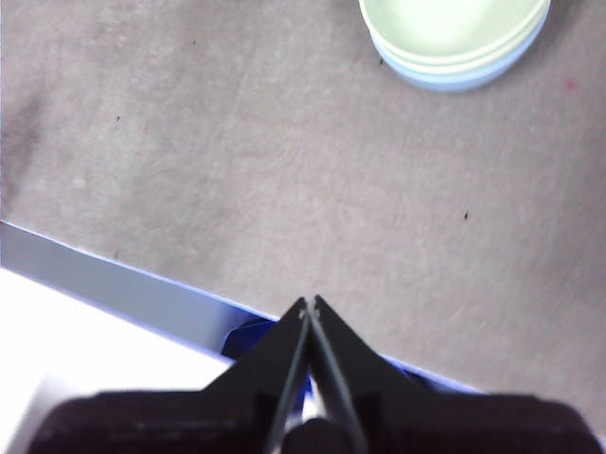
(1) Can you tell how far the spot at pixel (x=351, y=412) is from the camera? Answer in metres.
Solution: Around 0.075 metres.
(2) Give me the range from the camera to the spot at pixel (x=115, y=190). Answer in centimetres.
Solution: Around 47.2 centimetres.
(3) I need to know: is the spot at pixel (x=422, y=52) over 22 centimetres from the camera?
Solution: Yep.
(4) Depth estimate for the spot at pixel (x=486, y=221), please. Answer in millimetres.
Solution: Around 348 millimetres.
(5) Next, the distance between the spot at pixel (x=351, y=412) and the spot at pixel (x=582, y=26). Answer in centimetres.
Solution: Around 40.8 centimetres.
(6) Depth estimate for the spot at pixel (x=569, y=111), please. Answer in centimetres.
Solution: Around 34.6 centimetres.
